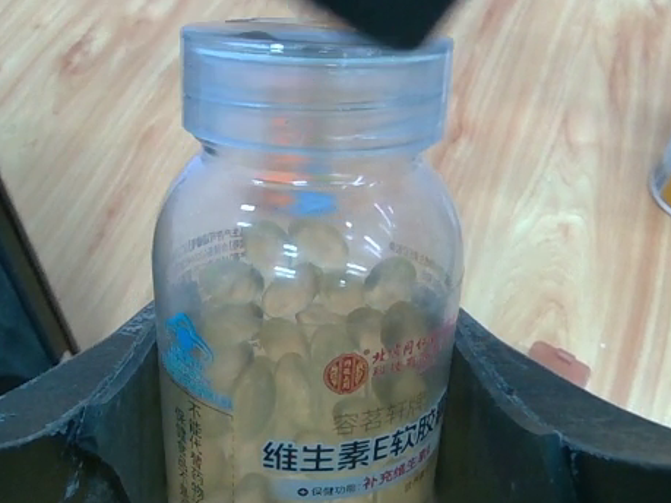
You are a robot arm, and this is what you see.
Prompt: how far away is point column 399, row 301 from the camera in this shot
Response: 8.5 centimeters

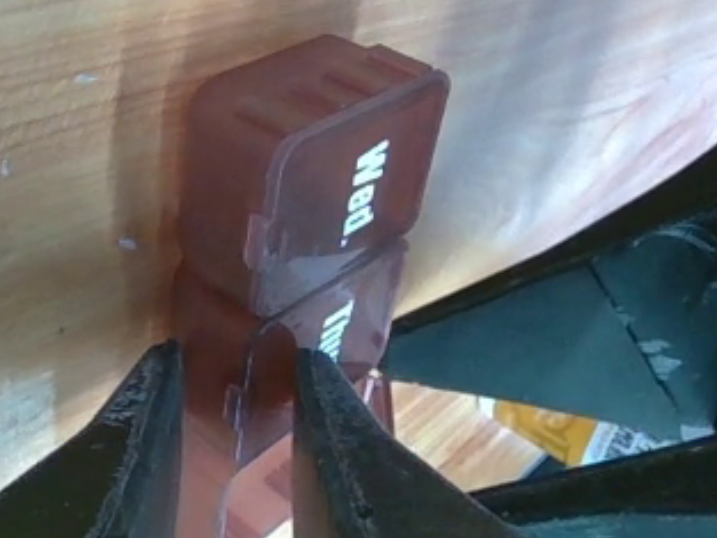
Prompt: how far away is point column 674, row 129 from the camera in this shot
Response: 37.2 centimeters

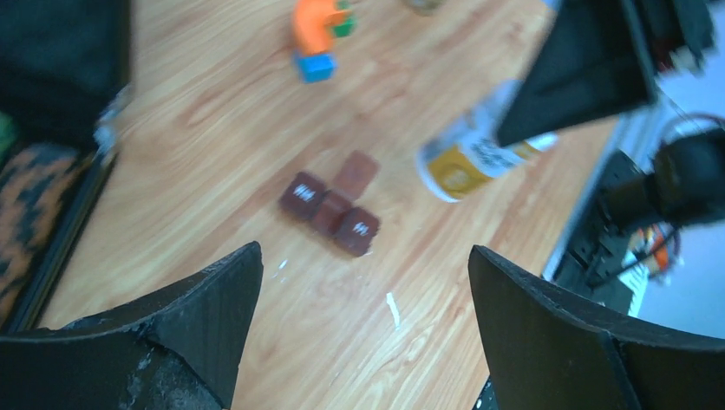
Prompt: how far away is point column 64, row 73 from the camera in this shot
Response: 26.5 centimeters

